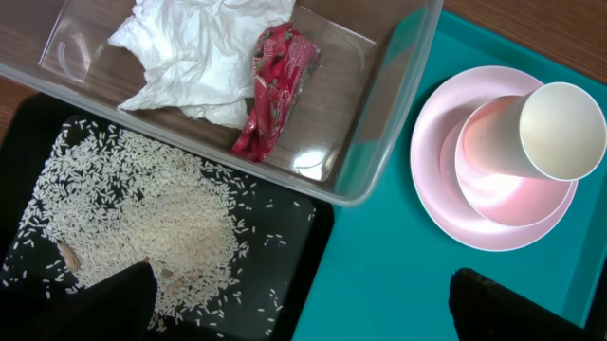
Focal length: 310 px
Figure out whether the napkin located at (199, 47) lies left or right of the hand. Left.
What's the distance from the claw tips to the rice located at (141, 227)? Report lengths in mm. 241 millimeters.
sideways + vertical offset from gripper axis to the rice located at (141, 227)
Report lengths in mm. 150 millimeters to the left / 99 millimeters down.
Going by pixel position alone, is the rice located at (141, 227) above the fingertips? Yes.
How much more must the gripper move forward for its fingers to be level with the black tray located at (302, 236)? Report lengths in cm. 17.4 centimeters.
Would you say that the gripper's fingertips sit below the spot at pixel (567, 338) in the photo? No.
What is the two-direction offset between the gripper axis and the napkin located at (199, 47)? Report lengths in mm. 89 millimeters to the left / 52 millimeters up.
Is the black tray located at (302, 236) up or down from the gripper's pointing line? Down.
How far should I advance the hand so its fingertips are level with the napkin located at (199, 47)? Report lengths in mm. 209 millimeters.
